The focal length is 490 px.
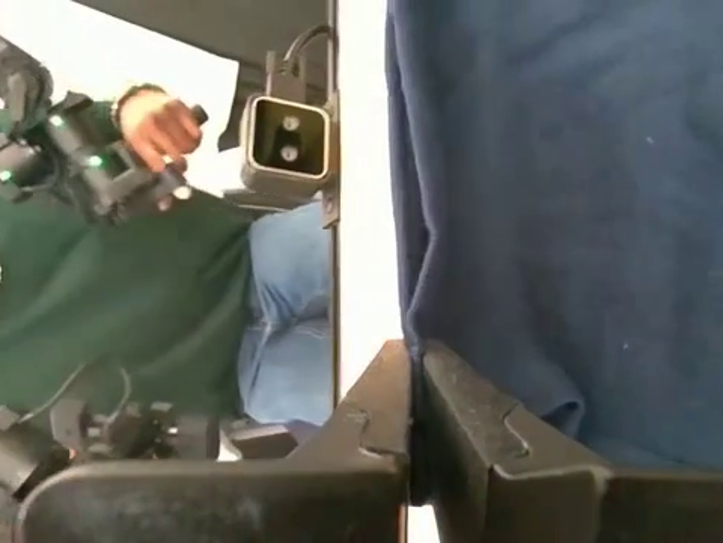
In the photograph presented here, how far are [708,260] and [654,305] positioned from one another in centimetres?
1.6

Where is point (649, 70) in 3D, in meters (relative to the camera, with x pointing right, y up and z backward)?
(0.073, 0.051, -0.121)

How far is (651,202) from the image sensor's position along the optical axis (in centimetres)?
12.1

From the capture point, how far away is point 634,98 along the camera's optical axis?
0.124 metres

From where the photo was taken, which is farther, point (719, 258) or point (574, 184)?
point (574, 184)

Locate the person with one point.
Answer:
(68, 315)

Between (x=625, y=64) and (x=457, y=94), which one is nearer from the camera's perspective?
(x=625, y=64)

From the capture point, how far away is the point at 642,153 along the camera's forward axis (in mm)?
123

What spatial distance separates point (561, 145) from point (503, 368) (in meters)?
0.065

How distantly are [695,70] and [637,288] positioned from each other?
54 mm

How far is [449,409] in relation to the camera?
0.075 m

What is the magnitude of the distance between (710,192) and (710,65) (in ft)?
0.098

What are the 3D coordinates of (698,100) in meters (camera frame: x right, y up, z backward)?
(0.080, 0.041, -0.114)

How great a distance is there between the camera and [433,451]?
8.6cm

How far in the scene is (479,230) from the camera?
0.139 meters

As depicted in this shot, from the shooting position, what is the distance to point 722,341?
4.29 inches

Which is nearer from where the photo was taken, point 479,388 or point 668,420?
point 479,388

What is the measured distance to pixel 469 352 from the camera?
13.1 cm
